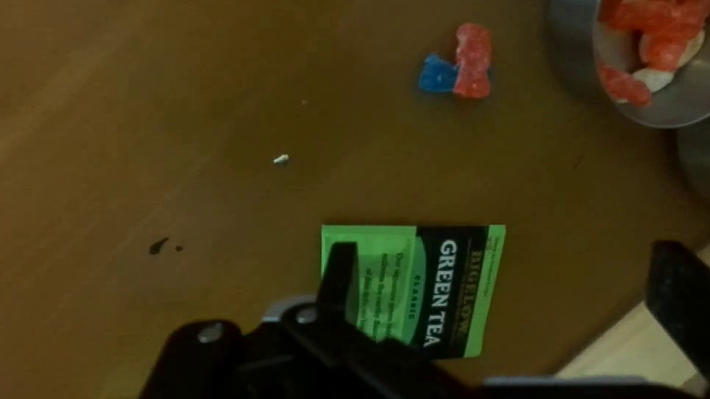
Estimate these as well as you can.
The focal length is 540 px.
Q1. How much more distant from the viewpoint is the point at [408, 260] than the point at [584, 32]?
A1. 0.050 m

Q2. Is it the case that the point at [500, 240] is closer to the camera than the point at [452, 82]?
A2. No

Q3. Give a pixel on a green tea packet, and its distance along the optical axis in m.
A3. [446, 290], 0.228 m

